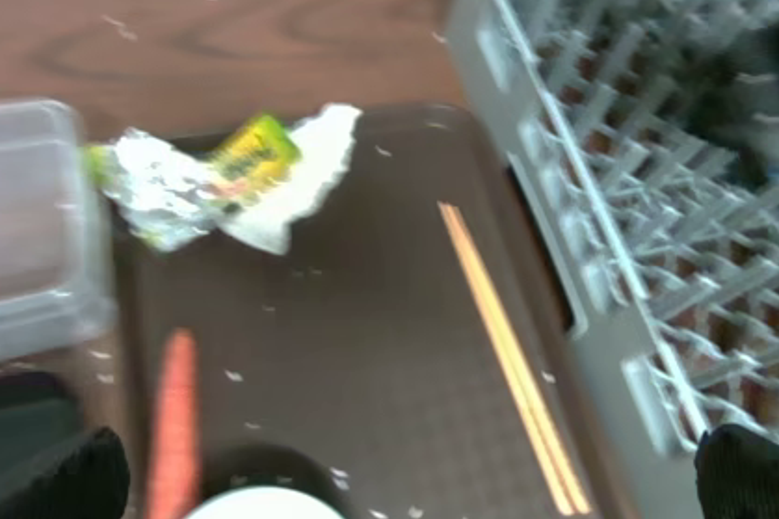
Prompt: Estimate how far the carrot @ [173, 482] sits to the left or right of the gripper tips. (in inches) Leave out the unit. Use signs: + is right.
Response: -5.5

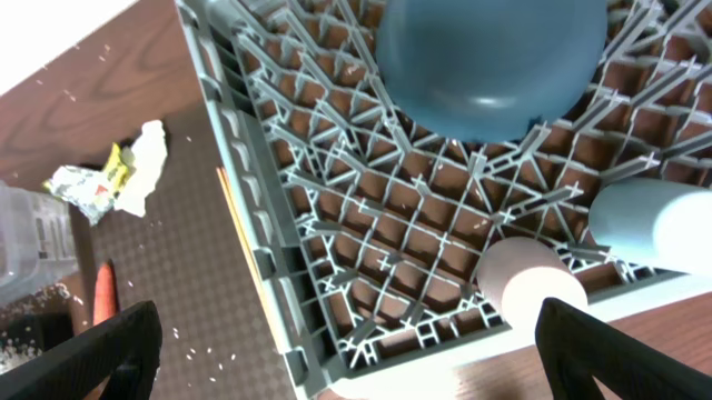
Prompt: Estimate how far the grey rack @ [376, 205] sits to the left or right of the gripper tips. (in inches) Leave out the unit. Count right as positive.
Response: 0.8

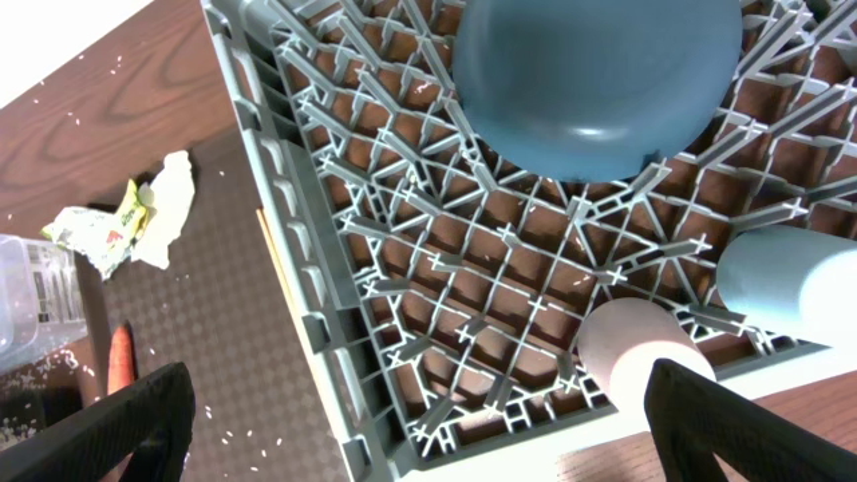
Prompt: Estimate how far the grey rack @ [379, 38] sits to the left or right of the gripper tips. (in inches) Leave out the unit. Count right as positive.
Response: -1.8

